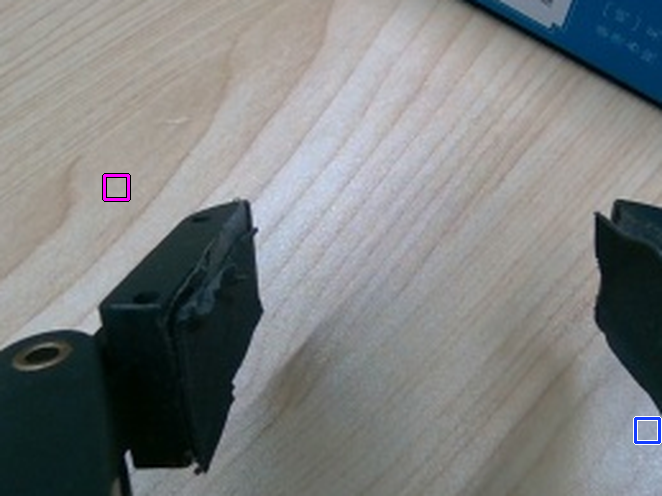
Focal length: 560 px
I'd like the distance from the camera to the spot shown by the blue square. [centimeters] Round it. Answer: approx. 10cm
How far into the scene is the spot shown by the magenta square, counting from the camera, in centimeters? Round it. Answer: approx. 14cm
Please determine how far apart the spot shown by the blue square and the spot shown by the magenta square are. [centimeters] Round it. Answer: approx. 13cm
